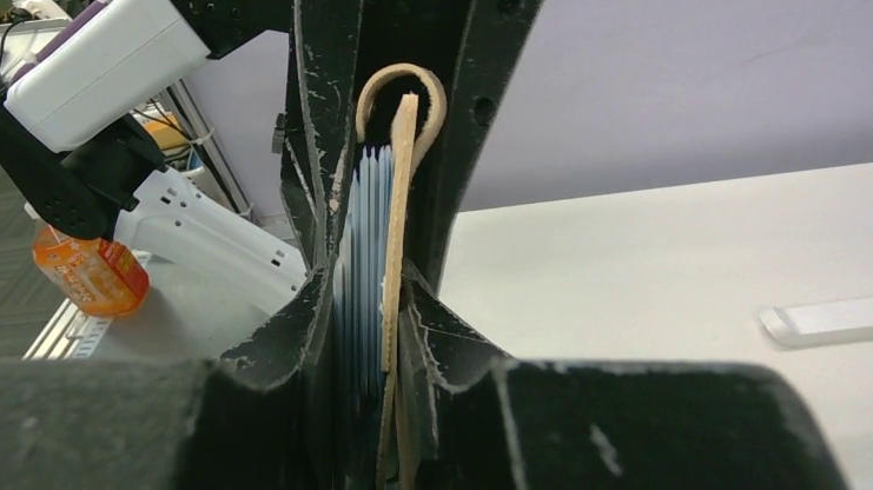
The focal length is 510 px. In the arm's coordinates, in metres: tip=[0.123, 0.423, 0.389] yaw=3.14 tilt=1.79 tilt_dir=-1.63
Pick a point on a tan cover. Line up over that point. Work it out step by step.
Tan cover: at (395, 220)
Spot straight below the gripper: below the picture
Gap right in the picture ≈ 0.014 m
Gap up in the picture ≈ -0.015 m (measured in the arm's xy plane; from this camera angle, the point appears above the landing spot)
Picture right, in the arm's axes = (cos(yaw), sin(yaw)) = (cos(3.14), sin(3.14)) = (-1.000, 0.002)
Picture up, in the arm's axes = (-sin(yaw), cos(yaw)) = (-0.002, -1.000)
Move = gap right × picture right + gap up × picture up = 0.014 × (-1.000, 0.002) + (-0.015) × (-0.002, -1.000) = (-0.014, 0.015) m
Goal = tip + move = (0.123, 0.423) + (-0.014, 0.015) = (0.109, 0.438) m
Distance to move = √((-0.014)² + 0.015²) = 0.021 m
Lined up already (within 0.02 m)? 0.021 ≥ 0.02, so no
